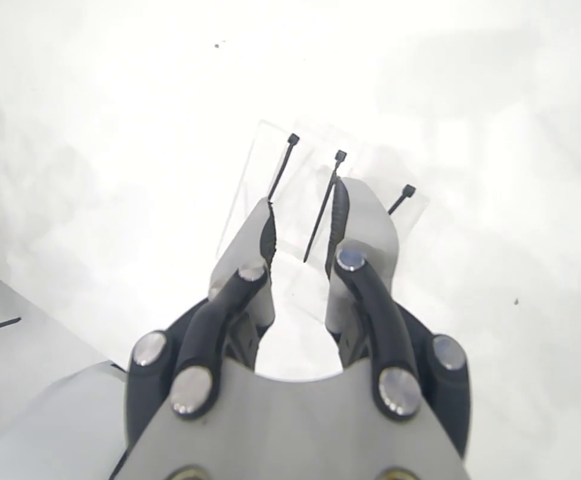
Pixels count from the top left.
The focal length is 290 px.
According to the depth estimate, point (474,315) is seven inches from the camera.
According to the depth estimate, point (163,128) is eight inches from the camera.
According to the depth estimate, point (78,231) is eleven inches from the camera.
